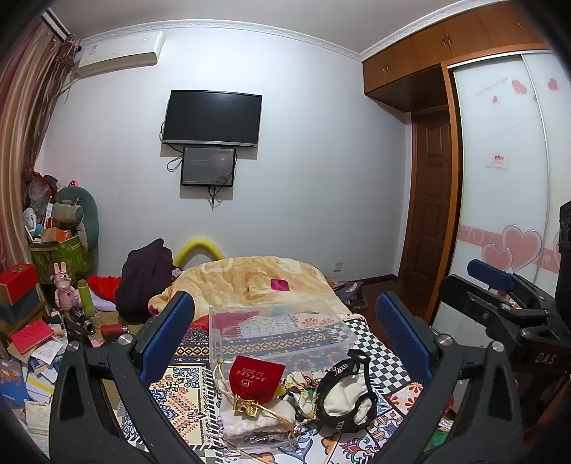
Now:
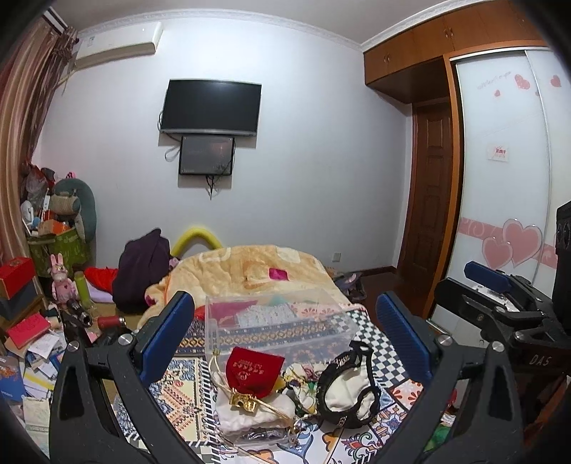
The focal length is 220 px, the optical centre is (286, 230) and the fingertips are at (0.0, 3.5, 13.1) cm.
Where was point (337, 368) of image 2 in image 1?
[335, 376]
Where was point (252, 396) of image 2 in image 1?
[255, 402]
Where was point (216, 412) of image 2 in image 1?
[220, 417]
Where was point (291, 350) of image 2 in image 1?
[292, 359]
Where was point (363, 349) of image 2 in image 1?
[361, 357]
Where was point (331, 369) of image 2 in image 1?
[330, 377]
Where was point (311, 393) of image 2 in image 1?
[311, 399]
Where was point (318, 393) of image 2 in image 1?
[317, 400]
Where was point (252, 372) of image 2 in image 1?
[254, 380]
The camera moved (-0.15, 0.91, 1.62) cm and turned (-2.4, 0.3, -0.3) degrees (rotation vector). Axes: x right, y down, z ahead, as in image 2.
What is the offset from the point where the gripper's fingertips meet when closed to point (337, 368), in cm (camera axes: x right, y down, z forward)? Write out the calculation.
Match in image 1: (335, 376)
Lens distortion: too large to triangulate
Depth ≈ 25.9 cm
Right of the camera ≈ 7.2 cm
Down from the camera ≈ 19.5 cm
From the fingertips = (right, down, depth) - fingertips = (7.2, 19.5, 25.9) - (0.0, 3.5, 13.1) = (7.2, 16.0, 12.8) cm
Is that point where the fingertips would close? no
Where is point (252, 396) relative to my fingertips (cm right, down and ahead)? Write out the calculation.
Match in image 1: (255, 402)
Lens distortion: too large to triangulate
Depth ≈ 20.7 cm
Right of the camera ≈ -4.0 cm
Down from the camera ≈ 20.1 cm
From the fingertips = (right, down, depth) - fingertips = (-4.0, 20.1, 20.7) - (0.0, 3.5, 13.1) = (-4.0, 16.6, 7.6) cm
Is that point where the fingertips would close? no
